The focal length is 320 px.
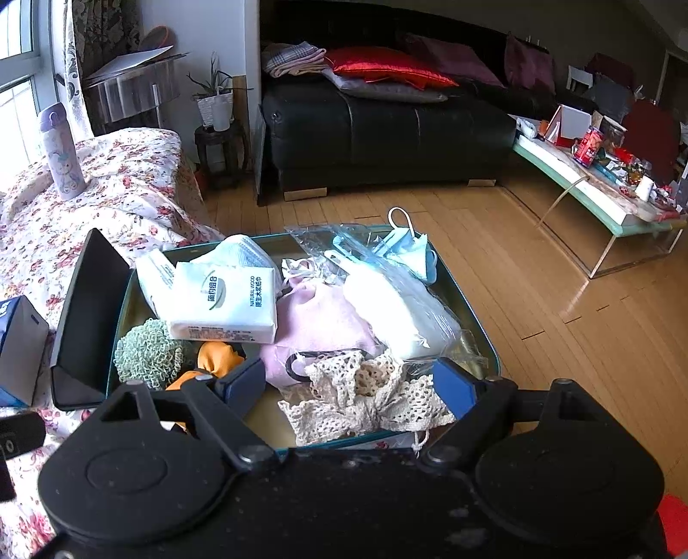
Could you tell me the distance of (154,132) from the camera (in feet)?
1.950

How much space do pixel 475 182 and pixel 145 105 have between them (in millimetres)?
1267

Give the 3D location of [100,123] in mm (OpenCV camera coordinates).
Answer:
(-761, -486, 653)

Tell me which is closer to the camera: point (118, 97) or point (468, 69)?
point (118, 97)

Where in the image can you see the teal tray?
(482, 340)

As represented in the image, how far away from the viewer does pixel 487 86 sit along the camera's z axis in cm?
157.1

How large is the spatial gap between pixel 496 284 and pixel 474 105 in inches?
27.91

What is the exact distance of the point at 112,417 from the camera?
2.35 inches

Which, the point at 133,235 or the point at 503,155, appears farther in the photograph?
the point at 503,155

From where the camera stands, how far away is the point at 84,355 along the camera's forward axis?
6.44 inches

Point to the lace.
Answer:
[366, 396]

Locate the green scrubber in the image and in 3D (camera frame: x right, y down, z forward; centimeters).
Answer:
(148, 353), at (-13.4, 4.6, 17.7)

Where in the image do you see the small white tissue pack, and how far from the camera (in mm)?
(224, 301), 194 mm

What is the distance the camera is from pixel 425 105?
95.8cm

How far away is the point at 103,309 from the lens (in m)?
0.210

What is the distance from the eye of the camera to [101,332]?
0.638ft

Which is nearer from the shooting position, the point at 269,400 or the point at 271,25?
the point at 269,400

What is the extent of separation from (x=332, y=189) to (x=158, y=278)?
0.995 meters

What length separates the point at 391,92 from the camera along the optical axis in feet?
2.890

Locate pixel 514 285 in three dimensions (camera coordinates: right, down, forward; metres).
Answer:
(0.472, 0.004, 0.858)

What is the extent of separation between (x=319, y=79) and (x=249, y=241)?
3.517 feet
